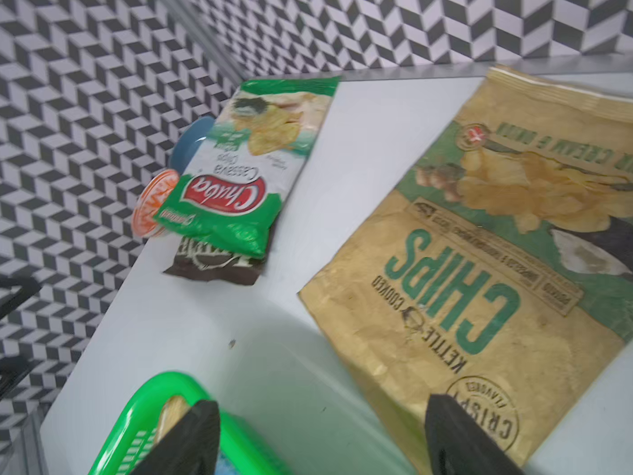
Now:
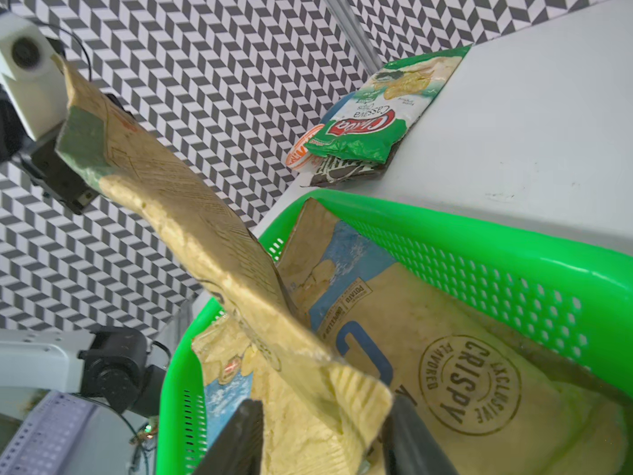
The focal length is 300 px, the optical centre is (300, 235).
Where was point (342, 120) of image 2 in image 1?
[201, 177]
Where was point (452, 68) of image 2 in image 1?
[323, 113]
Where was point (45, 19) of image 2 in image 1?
out of view
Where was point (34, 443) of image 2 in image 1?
out of view
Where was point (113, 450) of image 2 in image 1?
out of view
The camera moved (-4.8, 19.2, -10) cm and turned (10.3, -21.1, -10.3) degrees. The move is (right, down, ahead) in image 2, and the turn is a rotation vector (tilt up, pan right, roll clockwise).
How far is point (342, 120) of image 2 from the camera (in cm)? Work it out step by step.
In image 1: (201, 177)
Lens distortion: small, but non-square pixels can throw off triangulation
Estimated depth: about 57.6 cm
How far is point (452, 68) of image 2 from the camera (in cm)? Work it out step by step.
In image 1: (323, 113)
Lens distortion: small, but non-square pixels can throw off triangulation
Estimated depth: about 49.2 cm
